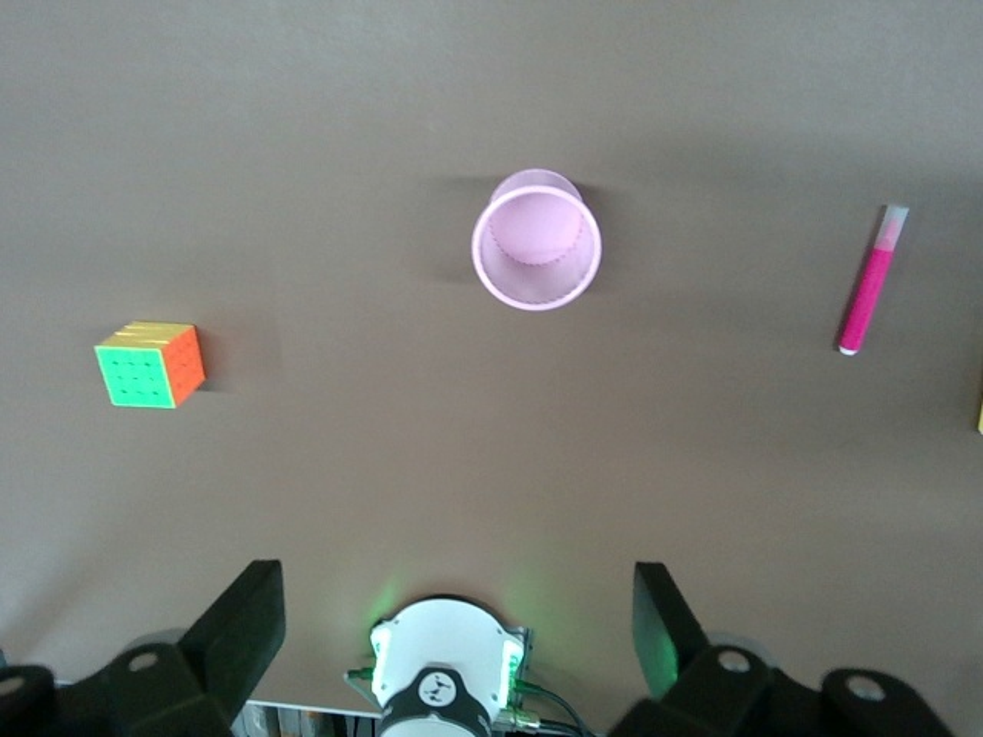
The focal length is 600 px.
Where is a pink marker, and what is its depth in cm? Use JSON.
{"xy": [862, 310], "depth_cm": 51.7}
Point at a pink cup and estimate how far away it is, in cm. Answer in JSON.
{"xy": [538, 237], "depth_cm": 50.4}
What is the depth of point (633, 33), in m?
0.44
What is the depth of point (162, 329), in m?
0.56
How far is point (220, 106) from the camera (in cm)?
47.6
